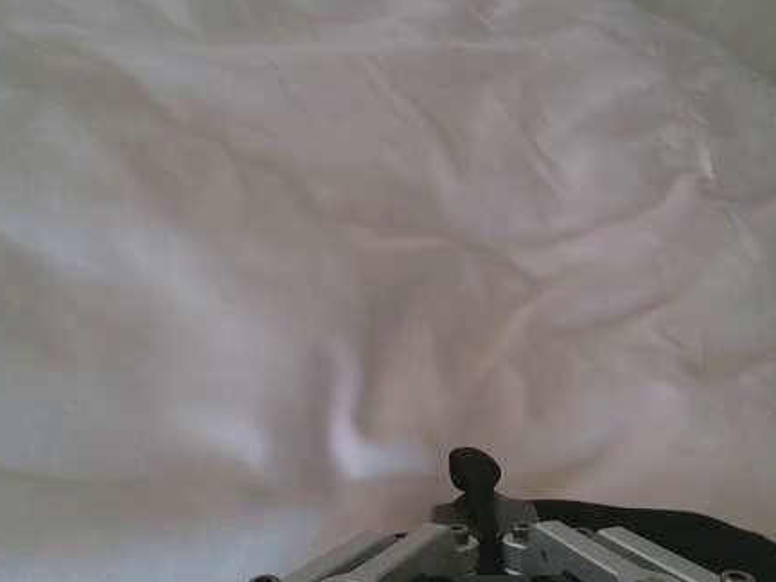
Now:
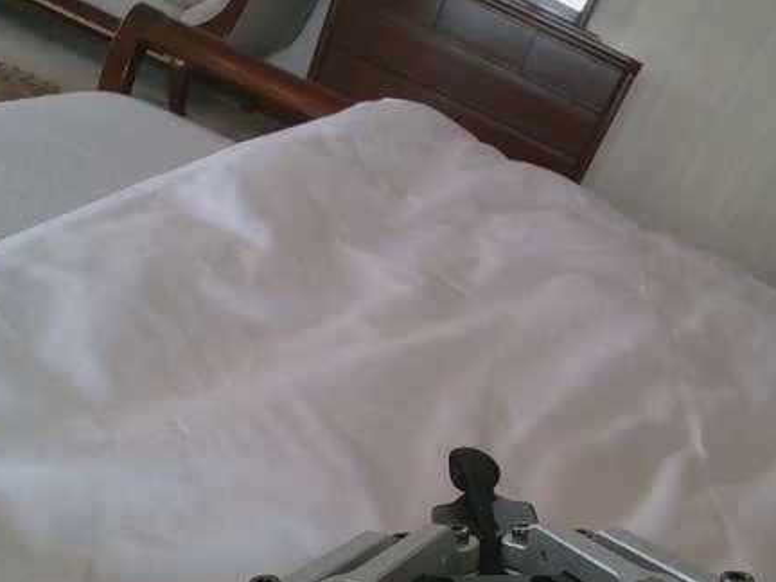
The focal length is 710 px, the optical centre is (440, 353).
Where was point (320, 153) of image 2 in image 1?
out of view
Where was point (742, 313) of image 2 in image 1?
[743, 88]
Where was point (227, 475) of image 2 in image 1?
[318, 105]
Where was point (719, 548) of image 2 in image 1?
[730, 236]
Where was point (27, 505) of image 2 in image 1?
[163, 88]
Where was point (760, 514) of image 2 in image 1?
[763, 225]
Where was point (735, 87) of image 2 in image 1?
out of view
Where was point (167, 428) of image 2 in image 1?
[259, 62]
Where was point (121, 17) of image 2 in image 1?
out of view
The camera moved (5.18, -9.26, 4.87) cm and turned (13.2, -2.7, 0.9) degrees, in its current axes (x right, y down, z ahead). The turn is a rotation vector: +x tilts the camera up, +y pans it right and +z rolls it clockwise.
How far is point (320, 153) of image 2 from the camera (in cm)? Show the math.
Same point in image 1: out of view, so can't triangulate
Depth: about 78.4 cm
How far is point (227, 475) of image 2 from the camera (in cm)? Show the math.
Same point in image 1: (318, 105)
Lens distortion: small
Corrected for the turn = (318, 105) rotated by (-13.2, 2.7, -0.9) degrees = (355, 280)
Shift in y = 280 - 475 = -195 px
Pixels from centre = 280 - 353 = -73 px
Depth = (focal length * move down - pixels from centre * move ahead) / shift = (710 * (-9.26) - (-73) * 4.87) / (-195) = (-6574.6 - (-355.51)) / (-195) = -6219.09 / (-195) = 31.9 cm
